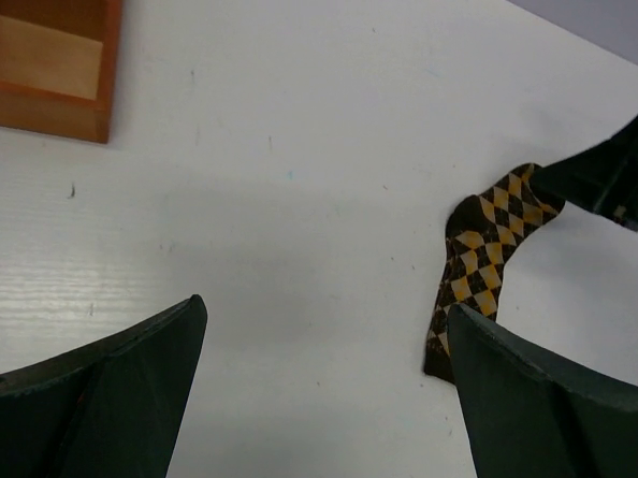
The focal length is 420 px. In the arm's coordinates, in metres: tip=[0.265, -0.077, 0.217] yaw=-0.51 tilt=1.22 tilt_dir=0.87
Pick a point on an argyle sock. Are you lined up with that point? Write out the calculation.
Argyle sock: pixel (488, 226)
Spot straight below the gripper: (211, 350)
Offset right in the picture ≈ 0.287 m
Offset up in the picture ≈ 0.149 m
Picture right, in the arm's axes = (cos(yaw), sin(yaw)) = (cos(-0.51), sin(-0.51)) = (0.873, -0.488)
Picture up, in the arm's axes = (-sin(yaw), cos(yaw)) = (0.488, 0.873)
Move = offset right × picture right + offset up × picture up = 0.287 × (0.873, -0.488) + 0.149 × (0.488, 0.873) = (0.323, -0.010) m
Goal = tip + move = (0.265, -0.077) + (0.323, -0.010) = (0.588, -0.087) m
Distance to move = √(0.323² + (-0.010)²) = 0.323 m
Lined up (within 0.02 m)? 0.323 ≥ 0.02, so no
